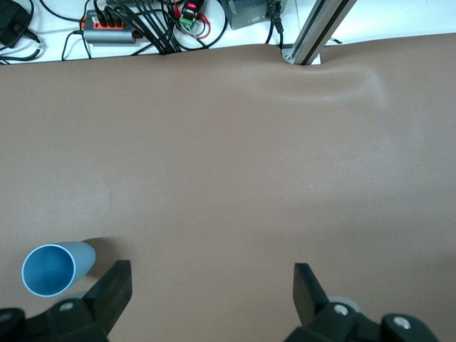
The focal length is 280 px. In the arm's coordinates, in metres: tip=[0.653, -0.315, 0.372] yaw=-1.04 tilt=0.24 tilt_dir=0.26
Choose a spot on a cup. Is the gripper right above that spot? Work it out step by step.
Cup: at (53, 266)
Spot straight below the gripper: (213, 233)
Offset right in the picture ≈ -0.280 m
Offset up in the picture ≈ -0.051 m
Picture right, in the arm's axes = (cos(yaw), sin(yaw)) = (cos(-1.04), sin(-1.04)) = (0.506, -0.862)
Picture up, in the arm's axes = (-sin(yaw), cos(yaw)) = (0.862, 0.506)
Move = offset right · picture right + offset up · picture up = -0.280 · (0.506, -0.862) + (-0.051) · (0.862, 0.506) = (-0.186, 0.216) m
New position = tip + move = (0.653, -0.315) + (-0.186, 0.216) = (0.467, -0.099) m
Distance to move = √((-0.186)² + 0.216²) = 0.285 m
Lined up (within 0.02 m)? 0.285 ≥ 0.02, so no
